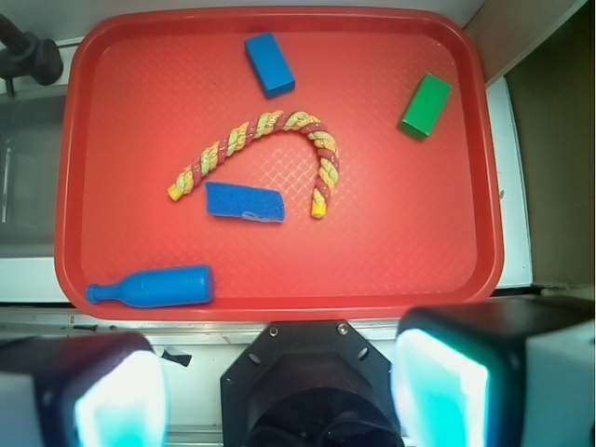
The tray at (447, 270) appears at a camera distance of 28.2 centimetres.
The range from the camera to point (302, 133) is 29.0 centimetres.
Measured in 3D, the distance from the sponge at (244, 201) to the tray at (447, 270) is 19.8 centimetres.
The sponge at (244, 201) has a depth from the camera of 26.5 centimetres.
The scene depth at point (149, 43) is 29.8 centimetres.
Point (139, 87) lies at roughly 29.5 centimetres from the camera.
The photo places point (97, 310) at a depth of 26.6 centimetres.
